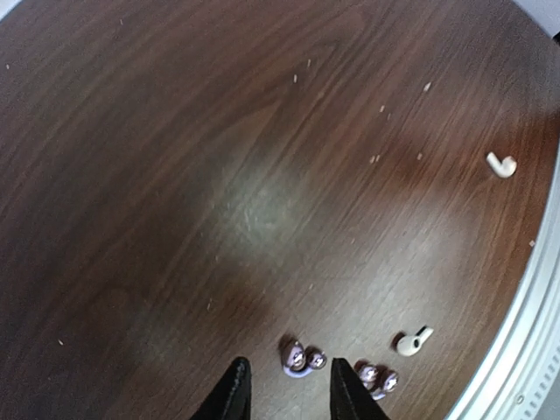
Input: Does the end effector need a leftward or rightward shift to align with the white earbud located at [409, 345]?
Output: Right
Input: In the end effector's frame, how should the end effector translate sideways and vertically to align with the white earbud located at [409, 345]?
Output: Right by 0.082m and down by 0.067m
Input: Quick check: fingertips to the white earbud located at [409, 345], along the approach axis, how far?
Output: 0.066m
